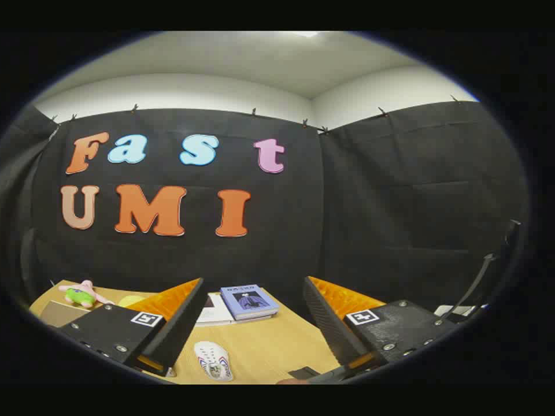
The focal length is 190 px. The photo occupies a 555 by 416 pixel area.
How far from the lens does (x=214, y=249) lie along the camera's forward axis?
98.0cm

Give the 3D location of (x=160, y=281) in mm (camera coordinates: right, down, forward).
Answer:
(-629, 462, 817)

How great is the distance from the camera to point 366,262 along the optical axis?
1106 mm

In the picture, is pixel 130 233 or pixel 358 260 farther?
pixel 358 260

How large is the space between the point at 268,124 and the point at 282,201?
64.1 centimetres

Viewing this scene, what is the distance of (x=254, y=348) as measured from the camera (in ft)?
1.514

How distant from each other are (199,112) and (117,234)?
3.245 ft

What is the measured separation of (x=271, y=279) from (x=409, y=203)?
1.020 metres

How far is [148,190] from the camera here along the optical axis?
848 millimetres

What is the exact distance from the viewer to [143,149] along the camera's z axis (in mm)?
842

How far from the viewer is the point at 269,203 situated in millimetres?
1162

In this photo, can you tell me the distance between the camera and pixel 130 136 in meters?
0.802

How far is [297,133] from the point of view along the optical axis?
134.0cm

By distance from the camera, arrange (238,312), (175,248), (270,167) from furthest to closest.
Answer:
(270,167) > (175,248) > (238,312)

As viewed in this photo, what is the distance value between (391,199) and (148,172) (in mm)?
1442

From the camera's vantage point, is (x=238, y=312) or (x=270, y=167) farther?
(x=270, y=167)

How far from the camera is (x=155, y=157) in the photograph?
87.6 cm

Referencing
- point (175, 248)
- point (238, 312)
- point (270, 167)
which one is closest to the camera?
point (238, 312)

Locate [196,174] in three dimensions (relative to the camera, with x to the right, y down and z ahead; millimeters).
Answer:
(-446, -219, 979)

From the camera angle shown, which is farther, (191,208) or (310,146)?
(310,146)

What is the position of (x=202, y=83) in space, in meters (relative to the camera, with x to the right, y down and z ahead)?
(-0.682, -1.423, 1.360)

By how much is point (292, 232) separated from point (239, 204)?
1.331ft

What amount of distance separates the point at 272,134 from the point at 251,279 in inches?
43.43
